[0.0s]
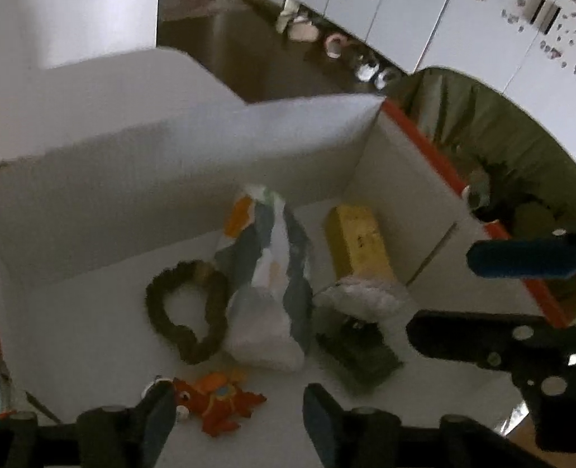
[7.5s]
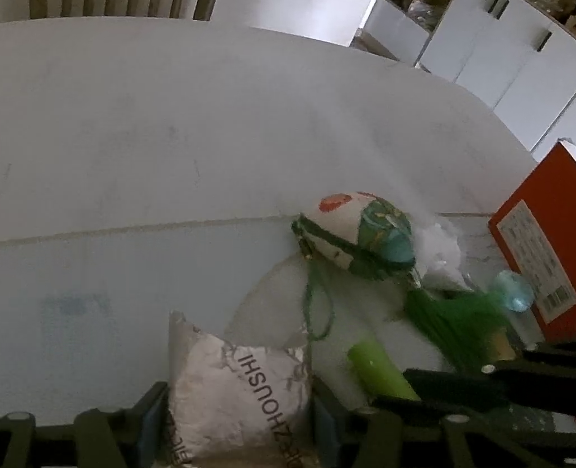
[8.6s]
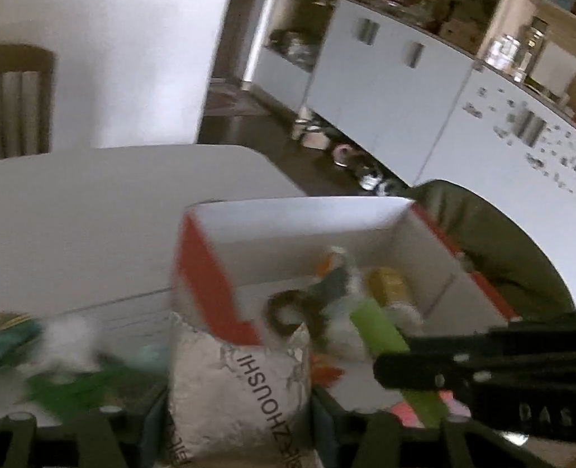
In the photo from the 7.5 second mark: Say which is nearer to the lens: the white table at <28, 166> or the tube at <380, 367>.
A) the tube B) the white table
A
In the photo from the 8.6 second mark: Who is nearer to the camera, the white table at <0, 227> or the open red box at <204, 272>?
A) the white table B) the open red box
B
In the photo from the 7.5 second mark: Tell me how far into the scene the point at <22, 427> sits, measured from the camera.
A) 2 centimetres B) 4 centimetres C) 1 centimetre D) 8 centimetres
D
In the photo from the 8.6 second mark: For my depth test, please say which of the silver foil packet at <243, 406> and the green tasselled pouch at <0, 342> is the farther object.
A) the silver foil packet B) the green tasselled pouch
B
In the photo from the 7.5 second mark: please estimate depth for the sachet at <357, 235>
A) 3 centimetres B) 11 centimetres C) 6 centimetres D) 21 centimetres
D
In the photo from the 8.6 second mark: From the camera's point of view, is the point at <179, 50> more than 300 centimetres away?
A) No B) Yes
A
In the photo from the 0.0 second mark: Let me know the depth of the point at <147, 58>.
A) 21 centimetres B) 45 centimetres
B
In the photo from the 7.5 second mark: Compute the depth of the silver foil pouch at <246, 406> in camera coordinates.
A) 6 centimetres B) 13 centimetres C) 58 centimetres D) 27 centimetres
B
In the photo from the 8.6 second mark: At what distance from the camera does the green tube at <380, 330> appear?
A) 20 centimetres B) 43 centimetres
A
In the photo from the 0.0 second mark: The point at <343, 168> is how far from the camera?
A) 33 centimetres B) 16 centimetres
A
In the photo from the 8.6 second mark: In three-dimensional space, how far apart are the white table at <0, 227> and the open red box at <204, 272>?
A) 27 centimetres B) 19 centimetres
A
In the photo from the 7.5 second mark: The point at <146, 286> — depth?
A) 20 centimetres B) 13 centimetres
A
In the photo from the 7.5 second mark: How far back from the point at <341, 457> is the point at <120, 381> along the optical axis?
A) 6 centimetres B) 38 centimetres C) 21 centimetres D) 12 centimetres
A
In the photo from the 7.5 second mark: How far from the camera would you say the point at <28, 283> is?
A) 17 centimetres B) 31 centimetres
A
